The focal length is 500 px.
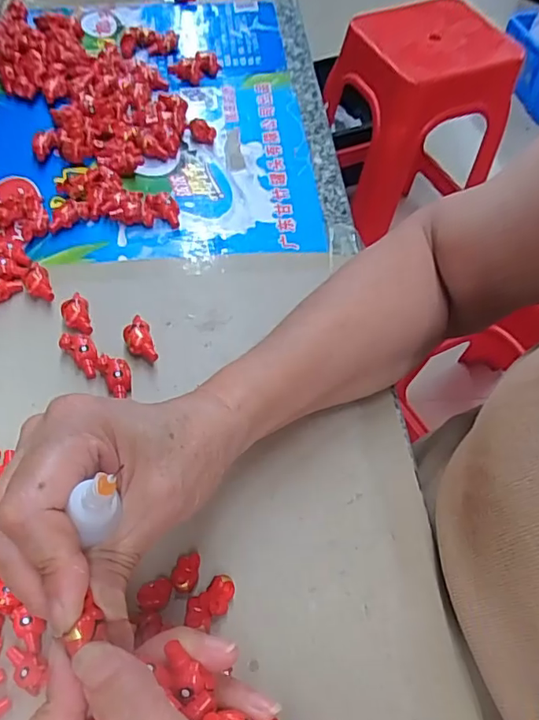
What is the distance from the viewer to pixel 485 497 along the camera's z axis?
0.817ft

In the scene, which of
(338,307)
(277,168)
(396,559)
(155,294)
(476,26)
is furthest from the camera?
(476,26)

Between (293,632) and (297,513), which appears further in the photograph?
(297,513)

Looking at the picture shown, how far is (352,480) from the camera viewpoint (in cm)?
30.7

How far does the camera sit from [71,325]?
0.348 metres

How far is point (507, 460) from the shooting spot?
243mm

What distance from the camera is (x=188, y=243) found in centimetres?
42.9

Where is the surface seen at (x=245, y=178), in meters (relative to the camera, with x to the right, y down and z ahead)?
(-0.028, -0.140, 0.484)

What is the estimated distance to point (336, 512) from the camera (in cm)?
29.2

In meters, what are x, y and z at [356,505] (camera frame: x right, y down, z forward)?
(0.050, 0.091, 0.297)

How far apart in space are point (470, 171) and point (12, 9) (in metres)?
1.162

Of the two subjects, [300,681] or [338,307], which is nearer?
[300,681]

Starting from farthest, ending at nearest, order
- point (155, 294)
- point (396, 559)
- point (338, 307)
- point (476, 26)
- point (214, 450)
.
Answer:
point (476, 26) > point (155, 294) > point (338, 307) > point (396, 559) > point (214, 450)

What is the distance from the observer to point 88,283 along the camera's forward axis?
38.4cm

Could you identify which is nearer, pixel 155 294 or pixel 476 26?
pixel 155 294

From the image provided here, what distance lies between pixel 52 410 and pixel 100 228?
11.33 inches

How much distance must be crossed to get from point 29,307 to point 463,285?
0.290 metres

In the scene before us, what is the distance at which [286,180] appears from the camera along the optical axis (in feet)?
1.597

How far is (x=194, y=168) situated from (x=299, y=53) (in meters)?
0.233

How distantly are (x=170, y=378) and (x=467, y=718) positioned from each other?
0.848 ft

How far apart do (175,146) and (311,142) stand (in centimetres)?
12.9

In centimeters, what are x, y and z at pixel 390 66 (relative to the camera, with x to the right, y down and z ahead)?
(22.3, -54.9, 126.2)

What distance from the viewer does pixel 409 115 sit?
127.2cm
